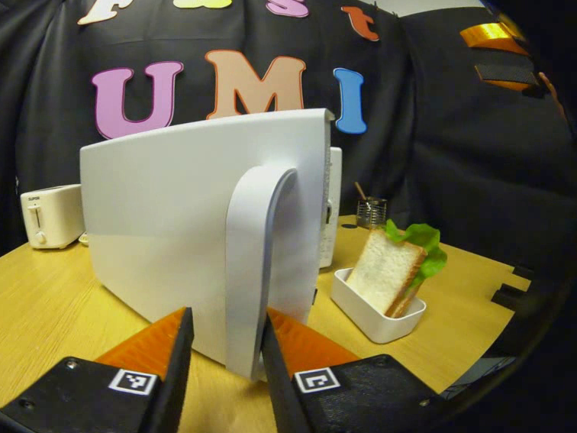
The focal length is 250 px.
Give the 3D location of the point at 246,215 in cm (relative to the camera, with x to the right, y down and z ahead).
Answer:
(-1.8, 0.0, 10.4)

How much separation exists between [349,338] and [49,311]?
0.38m

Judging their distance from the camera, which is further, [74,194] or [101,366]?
[74,194]

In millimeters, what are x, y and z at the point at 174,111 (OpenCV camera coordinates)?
(-319, -357, 598)

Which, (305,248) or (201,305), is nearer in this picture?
(305,248)

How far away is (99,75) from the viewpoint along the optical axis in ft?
1.58

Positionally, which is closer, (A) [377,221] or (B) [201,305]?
(B) [201,305]

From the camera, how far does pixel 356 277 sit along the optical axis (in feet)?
1.03

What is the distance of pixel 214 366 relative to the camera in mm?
183

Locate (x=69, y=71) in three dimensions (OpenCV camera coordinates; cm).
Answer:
(-69.6, -57.4, 42.4)

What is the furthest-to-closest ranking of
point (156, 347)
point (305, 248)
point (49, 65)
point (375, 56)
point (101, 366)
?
point (375, 56) → point (49, 65) → point (305, 248) → point (156, 347) → point (101, 366)

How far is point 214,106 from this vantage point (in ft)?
2.06

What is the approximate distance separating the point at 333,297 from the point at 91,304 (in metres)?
0.34

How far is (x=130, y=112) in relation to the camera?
0.56 meters

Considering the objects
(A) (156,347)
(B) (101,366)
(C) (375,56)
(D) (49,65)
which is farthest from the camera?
(C) (375,56)

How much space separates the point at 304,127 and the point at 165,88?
2.289 feet

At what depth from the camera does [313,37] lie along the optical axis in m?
0.69

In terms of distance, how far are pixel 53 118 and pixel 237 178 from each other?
854 millimetres

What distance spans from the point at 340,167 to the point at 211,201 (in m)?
0.28

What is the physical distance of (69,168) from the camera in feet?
1.72

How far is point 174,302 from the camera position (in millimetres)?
174

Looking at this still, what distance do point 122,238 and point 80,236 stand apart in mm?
478

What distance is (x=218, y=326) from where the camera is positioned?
6.10 inches
